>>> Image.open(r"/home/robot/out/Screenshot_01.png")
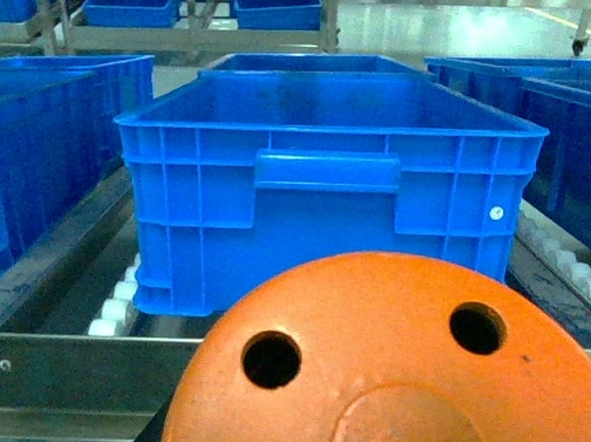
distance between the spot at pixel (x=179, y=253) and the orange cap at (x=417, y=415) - 384 mm
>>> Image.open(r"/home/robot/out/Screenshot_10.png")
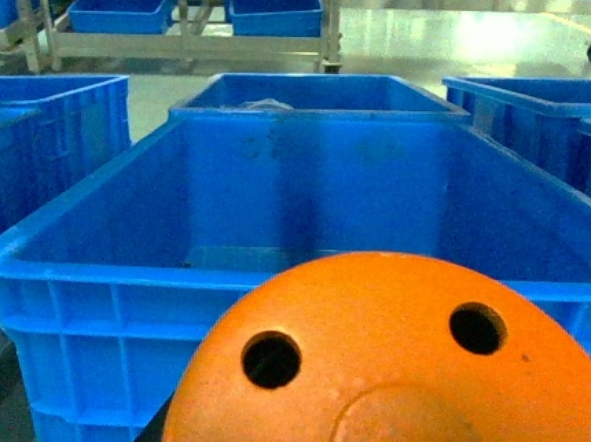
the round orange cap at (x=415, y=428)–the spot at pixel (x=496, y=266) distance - 439 mm
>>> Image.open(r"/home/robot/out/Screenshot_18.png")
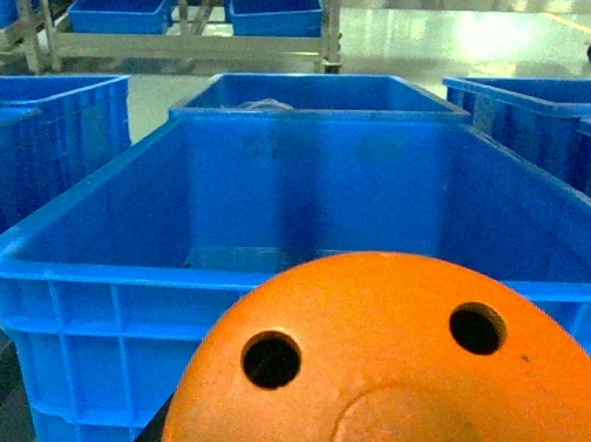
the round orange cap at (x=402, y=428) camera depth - 65 mm
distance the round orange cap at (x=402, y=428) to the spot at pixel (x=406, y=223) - 600 mm
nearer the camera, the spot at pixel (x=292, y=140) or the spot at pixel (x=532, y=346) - the spot at pixel (x=532, y=346)
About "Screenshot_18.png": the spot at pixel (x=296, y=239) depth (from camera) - 660 mm
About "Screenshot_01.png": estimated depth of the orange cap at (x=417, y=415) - 69 mm
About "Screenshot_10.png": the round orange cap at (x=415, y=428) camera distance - 65 mm
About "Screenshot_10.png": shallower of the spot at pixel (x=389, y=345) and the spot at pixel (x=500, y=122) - the spot at pixel (x=389, y=345)
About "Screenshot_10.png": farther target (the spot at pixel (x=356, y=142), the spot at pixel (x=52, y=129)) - the spot at pixel (x=52, y=129)
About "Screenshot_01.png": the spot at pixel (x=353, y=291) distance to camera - 81 mm
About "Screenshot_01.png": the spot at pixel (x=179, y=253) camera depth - 438 mm
